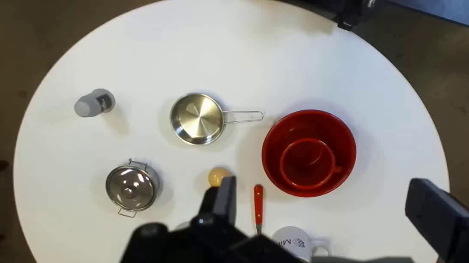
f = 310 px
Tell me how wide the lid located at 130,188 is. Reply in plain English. That'd be about 9.7 centimetres.
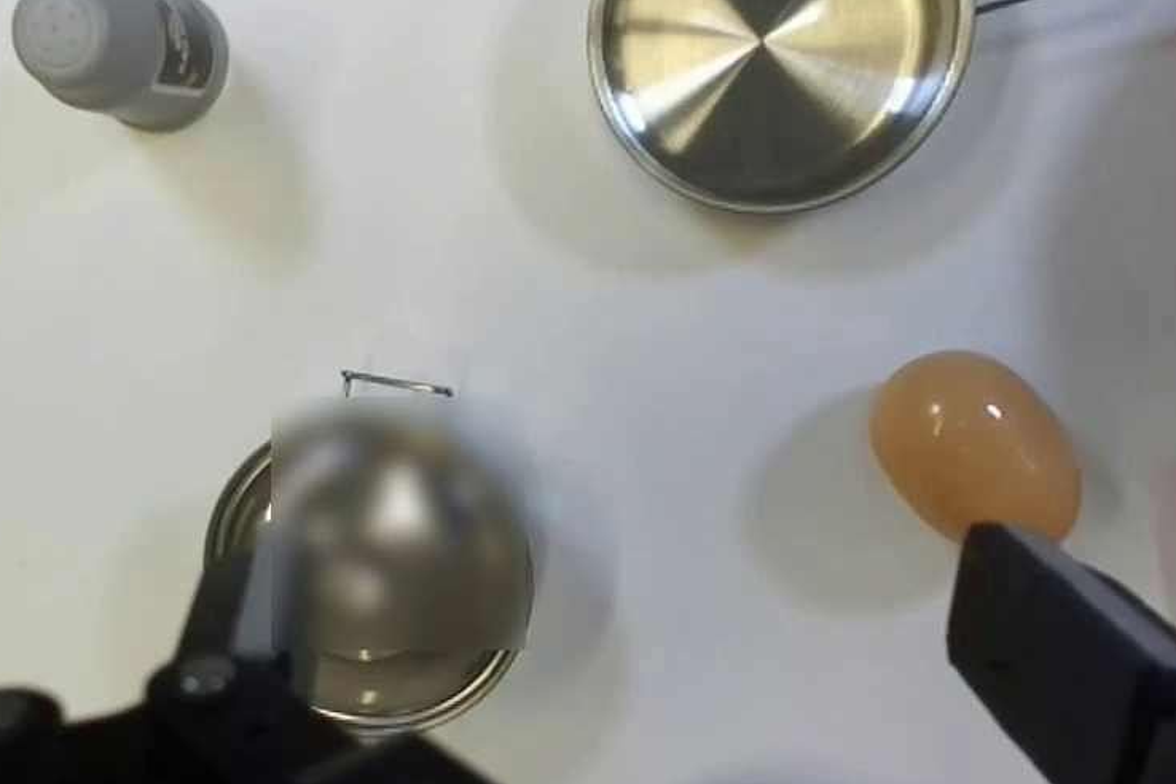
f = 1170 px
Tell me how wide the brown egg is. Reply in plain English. That'd be about 4.3 centimetres.
